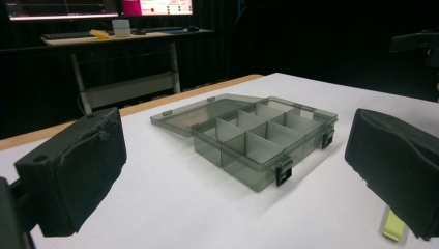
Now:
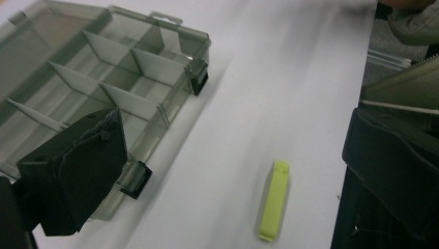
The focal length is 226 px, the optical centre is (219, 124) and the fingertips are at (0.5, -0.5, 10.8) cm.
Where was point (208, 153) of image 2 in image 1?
[333, 179]
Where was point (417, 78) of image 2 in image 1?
out of view
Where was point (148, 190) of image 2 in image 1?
[286, 186]
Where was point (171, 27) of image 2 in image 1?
[309, 110]
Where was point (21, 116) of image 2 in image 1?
[197, 139]
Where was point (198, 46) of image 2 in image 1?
[326, 122]
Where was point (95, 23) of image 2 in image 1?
[252, 105]
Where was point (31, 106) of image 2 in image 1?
[205, 135]
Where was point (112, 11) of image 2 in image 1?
[270, 99]
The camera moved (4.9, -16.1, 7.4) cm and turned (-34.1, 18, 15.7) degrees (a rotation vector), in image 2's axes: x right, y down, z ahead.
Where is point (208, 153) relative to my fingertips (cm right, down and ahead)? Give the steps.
Same point in image 1: (333, 179)
Lens distortion: small
With the camera's turn undone = (333, 179) rotated by (34.1, -18, -15.7) degrees = (249, 19)
Disparity in y = 19 - 153 = -134 px
Pixels from centre = 19 - 124 = -105 px
Depth = (focal length × move down - pixels from centre × move ahead) / disparity = (226 × (-16.1) - (-105) × 7.4) / (-134) = (-3638.6 - (-777)) / (-134) = -2861.6 / (-134) = 21.4 cm
Right of the camera = (x - centre x) × depth / focal length = (208 - 219) × 21.4 / 226 = -1.0 cm
Down from the camera = (y - centre y) × depth / focal length = (153 - 124) × 21.4 / 226 = 2.7 cm
From the fingertips = (right, down, depth) - fingertips = (-1.0, 2.7, 21.4) - (0.5, -0.5, 10.8) = (-1.5, 3.2, 10.6) cm
Between the fingers? no
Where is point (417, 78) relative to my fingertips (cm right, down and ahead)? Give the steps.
Same point in image 1: out of view, so can't triangulate
Estimated depth ≈ 25.1 cm
Right of the camera ≈ 22.3 cm
Down from the camera ≈ -5.2 cm
From the fingertips = (right, down, depth) - fingertips = (22.3, -5.2, 25.1) - (0.5, -0.5, 10.8) = (21.8, -4.7, 14.3) cm
Between the fingers? no
